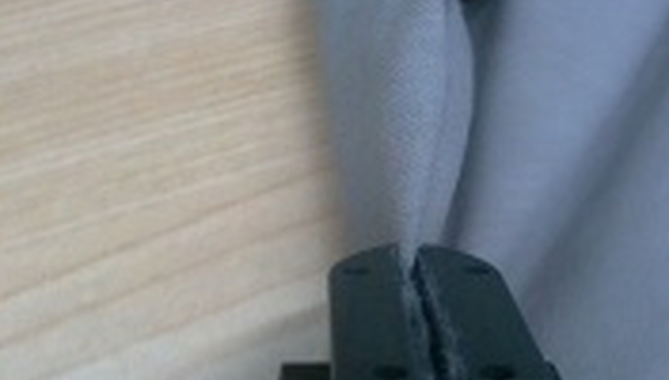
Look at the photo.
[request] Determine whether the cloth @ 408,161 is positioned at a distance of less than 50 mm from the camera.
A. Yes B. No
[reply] B. No
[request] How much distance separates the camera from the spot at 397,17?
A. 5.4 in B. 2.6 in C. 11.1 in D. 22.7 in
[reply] A. 5.4 in
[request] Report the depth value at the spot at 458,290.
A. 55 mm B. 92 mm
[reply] B. 92 mm
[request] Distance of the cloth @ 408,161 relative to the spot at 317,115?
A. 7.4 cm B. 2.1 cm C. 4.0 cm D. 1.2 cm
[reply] C. 4.0 cm
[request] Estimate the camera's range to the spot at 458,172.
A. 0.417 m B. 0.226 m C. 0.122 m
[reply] C. 0.122 m
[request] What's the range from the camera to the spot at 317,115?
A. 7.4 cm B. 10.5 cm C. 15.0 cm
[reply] C. 15.0 cm
